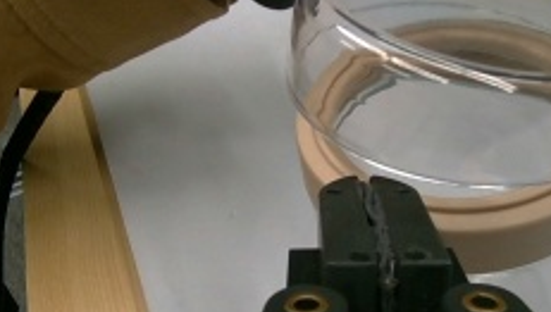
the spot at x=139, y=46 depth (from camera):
22 cm
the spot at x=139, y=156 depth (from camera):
28 cm
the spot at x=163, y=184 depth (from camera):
26 cm
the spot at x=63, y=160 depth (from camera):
31 cm
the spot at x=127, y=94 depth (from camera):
32 cm
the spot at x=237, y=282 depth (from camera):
21 cm
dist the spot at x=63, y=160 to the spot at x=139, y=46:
12 cm
